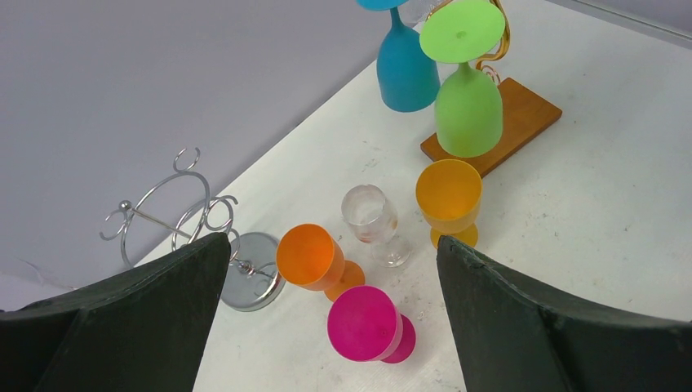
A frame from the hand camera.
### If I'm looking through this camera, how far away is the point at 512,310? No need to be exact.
8 cm

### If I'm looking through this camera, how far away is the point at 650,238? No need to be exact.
49 cm

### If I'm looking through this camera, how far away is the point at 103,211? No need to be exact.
64 cm

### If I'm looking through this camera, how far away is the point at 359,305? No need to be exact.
42 cm

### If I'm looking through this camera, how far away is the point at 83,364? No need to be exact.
7 cm

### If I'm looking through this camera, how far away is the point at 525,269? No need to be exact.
52 cm

